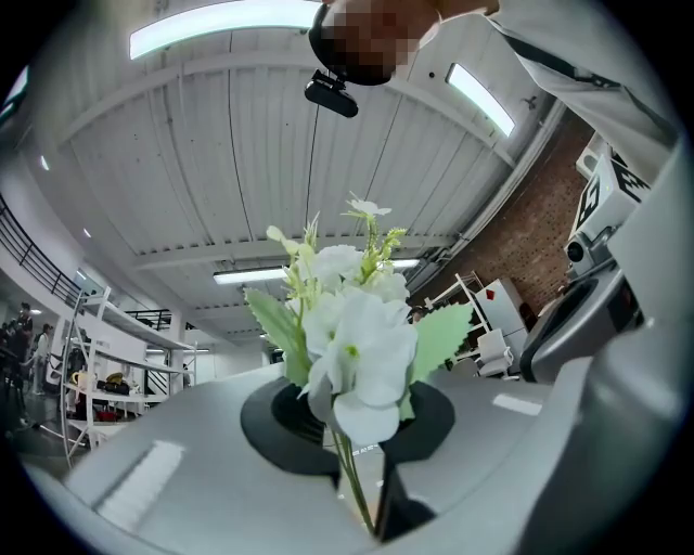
Is it more than 250 cm from the camera to point (281, 207)? Reply YES or NO.
NO
Give the 3D distance separating point (206, 365) and point (448, 191). (in cm)
774
Looking at this photo, what's the depth of point (448, 191), in cm?
215
Point (280, 220) — depth, in cm?
194
Quick check: how far is point (394, 175) from point (274, 164), in cm?
136
